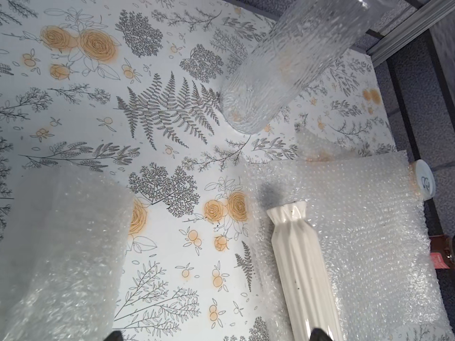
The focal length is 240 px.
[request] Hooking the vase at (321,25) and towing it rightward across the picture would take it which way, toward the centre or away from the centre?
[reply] Away from the centre
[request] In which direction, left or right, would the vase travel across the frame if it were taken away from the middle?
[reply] Right
